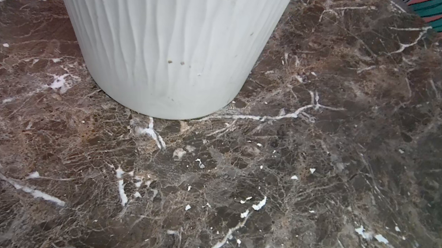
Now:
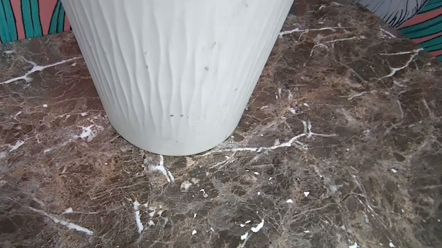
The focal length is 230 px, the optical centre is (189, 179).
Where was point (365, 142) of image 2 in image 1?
[374, 120]
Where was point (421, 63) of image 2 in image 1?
[430, 42]
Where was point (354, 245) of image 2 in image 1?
[360, 228]
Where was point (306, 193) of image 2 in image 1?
[312, 170]
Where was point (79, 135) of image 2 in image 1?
[50, 85]
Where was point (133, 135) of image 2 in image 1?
[119, 89]
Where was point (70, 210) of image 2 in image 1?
[36, 174]
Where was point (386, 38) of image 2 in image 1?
[396, 12]
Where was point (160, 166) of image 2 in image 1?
[149, 129]
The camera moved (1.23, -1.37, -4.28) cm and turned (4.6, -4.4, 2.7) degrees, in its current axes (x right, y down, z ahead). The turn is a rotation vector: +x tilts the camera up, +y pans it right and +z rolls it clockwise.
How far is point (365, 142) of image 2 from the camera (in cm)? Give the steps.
Same point in image 1: (374, 120)
Lens distortion: small
Without the rotation = (374, 120) rotated by (-4.6, 4.4, -2.7) degrees = (398, 127)
Disparity in x = 398 - 365 = 33 px
Pixels from centre = 398 - 189 = 209 px
Depth = (focal length · move right - pixels from centre · move ahead) / disparity = (230 · 1.23 - 209 · (-4.28)) / 33 = (282.9 - (-894.52)) / 33 = 1177.42 / 33 = 35.7 cm
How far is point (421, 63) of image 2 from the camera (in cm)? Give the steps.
Same point in image 1: (430, 42)
Lens distortion: small, but non-square pixels can throw off triangulation
Depth by eye ≈ 46.9 cm
